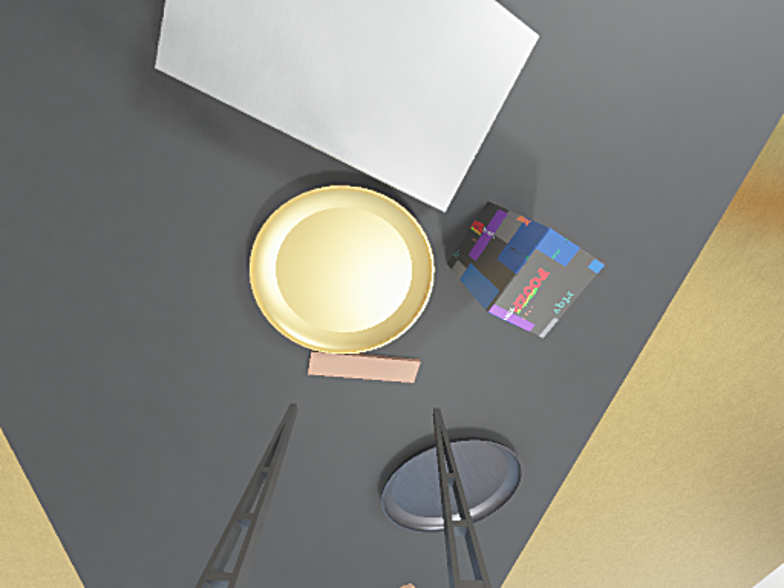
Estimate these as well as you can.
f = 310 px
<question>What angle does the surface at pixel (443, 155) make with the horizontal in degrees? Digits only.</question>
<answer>0</answer>
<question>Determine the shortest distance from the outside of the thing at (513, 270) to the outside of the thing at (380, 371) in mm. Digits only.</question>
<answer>105</answer>
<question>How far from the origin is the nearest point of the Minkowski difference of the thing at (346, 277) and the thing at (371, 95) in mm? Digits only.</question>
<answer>9</answer>
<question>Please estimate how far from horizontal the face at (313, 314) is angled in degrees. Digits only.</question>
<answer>0</answer>
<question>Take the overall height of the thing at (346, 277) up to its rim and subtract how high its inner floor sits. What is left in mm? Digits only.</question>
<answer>11</answer>
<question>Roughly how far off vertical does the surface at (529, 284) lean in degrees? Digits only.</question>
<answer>90</answer>
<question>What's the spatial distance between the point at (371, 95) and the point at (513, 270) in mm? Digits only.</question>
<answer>144</answer>
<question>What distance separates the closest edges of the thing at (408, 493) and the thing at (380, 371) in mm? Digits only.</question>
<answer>100</answer>
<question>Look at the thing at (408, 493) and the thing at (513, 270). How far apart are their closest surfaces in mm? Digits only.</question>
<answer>200</answer>
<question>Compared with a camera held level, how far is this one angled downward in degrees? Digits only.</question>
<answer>62</answer>
